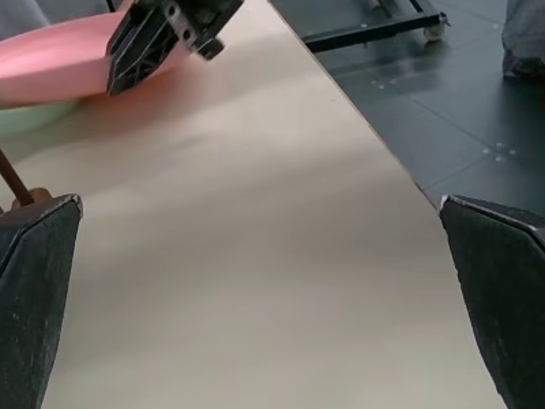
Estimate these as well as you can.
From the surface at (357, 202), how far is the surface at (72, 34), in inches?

Around 14.2 in, point to point.

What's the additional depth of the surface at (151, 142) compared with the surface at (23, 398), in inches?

11.5 in more distance.

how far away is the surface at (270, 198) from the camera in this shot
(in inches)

Around 11.7 in.

